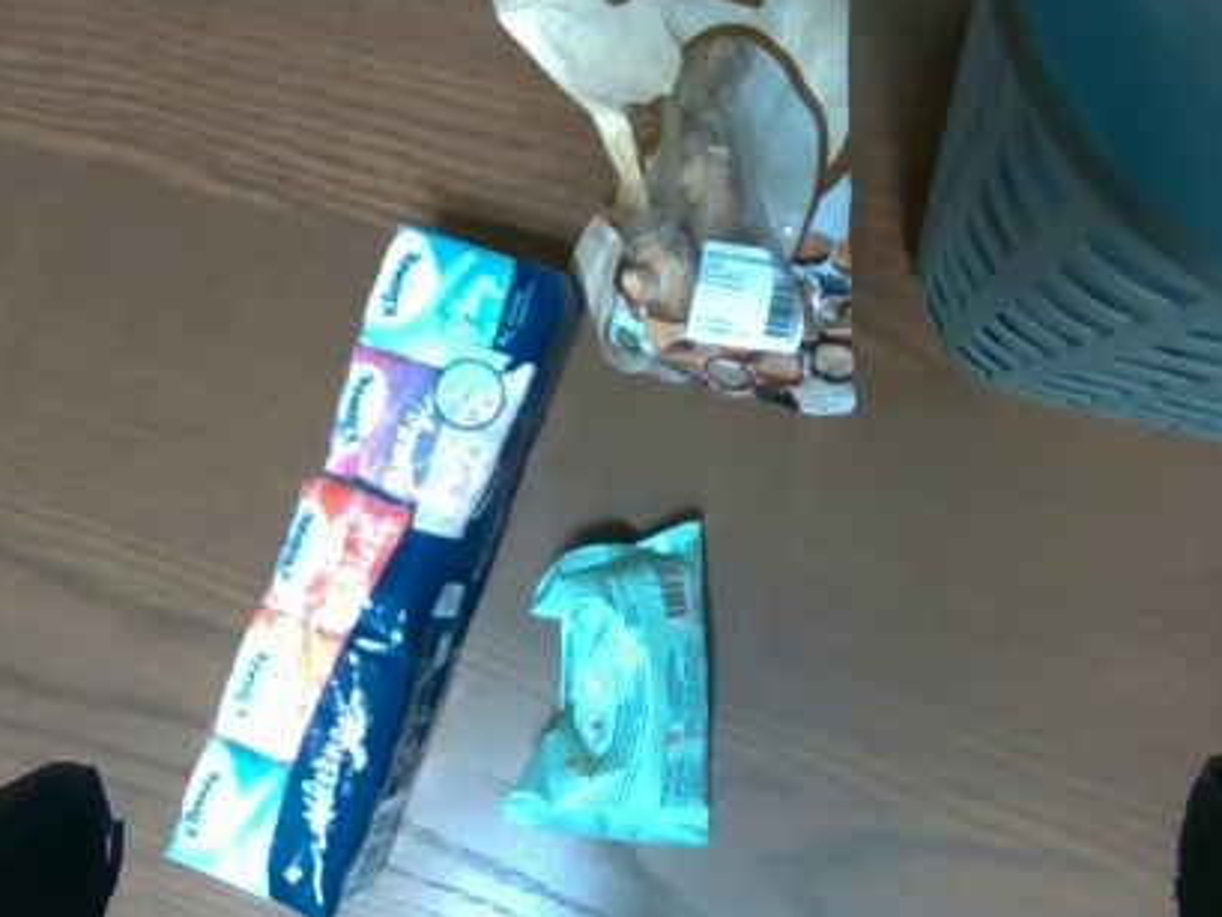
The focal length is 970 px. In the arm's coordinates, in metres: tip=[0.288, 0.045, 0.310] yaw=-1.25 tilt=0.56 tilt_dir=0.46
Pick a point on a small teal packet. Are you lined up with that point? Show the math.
Small teal packet: at (613, 787)
Spot straight below the gripper: (635, 639)
Offset right in the picture ~ -0.008 m
Offset up in the picture ~ -0.056 m
Picture right, in the arm's axes = (cos(yaw), sin(yaw)) = (cos(-1.25), sin(-1.25)) = (0.315, -0.949)
Picture up, in the arm's axes = (-sin(yaw), cos(yaw)) = (0.949, 0.315)
Move = offset right * picture right + offset up * picture up = -0.008 * (0.315, -0.949) + (-0.056) * (0.949, 0.315) = (-0.056, -0.010) m
New position = tip + move = (0.288, 0.045) + (-0.056, -0.010) = (0.232, 0.035) m
Length of the move = sqrt((-0.056)**2 + (-0.010)**2) = 0.057 m
Lined up (within 0.02 m)? 0.057 >= 0.02, so no
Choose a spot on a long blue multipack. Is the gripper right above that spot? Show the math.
Long blue multipack: at (357, 625)
Spot straight below the gripper: (635, 639)
Offset right in the picture ~ -0.104 m
Offset up in the picture ~ 0.005 m
Picture right, in the arm's axes = (cos(yaw), sin(yaw)) = (cos(-1.25), sin(-1.25)) = (0.315, -0.949)
Picture up, in the arm's axes = (-sin(yaw), cos(yaw)) = (0.949, 0.315)
Move = offset right * picture right + offset up * picture up = -0.104 * (0.315, -0.949) + 0.005 * (0.949, 0.315) = (-0.028, 0.100) m
New position = tip + move = (0.288, 0.045) + (-0.028, 0.100) = (0.260, 0.145) m
Length of the move = sqrt((-0.028)**2 + 0.100**2) = 0.104 m
Lined up (within 0.02 m)? 0.104 >= 0.02, so no
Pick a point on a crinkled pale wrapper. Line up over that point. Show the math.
Crinkled pale wrapper: at (608, 49)
Spot straight below the gripper: (635, 639)
Offset right in the picture ~ -0.011 m
Offset up in the picture ~ 0.236 m
Picture right, in the arm's axes = (cos(yaw), sin(yaw)) = (cos(-1.25), sin(-1.25)) = (0.315, -0.949)
Picture up, in the arm's axes = (-sin(yaw), cos(yaw)) = (0.949, 0.315)
Move = offset right * picture right + offset up * picture up = -0.011 * (0.315, -0.949) + 0.236 * (0.949, 0.315) = (0.220, 0.085) m
New position = tip + move = (0.288, 0.045) + (0.220, 0.085) = (0.508, 0.130) m
Length of the move = sqrt(0.220**2 + 0.085**2) = 0.236 m
Lined up already (within 0.02 m)? 0.236 >= 0.02, so no
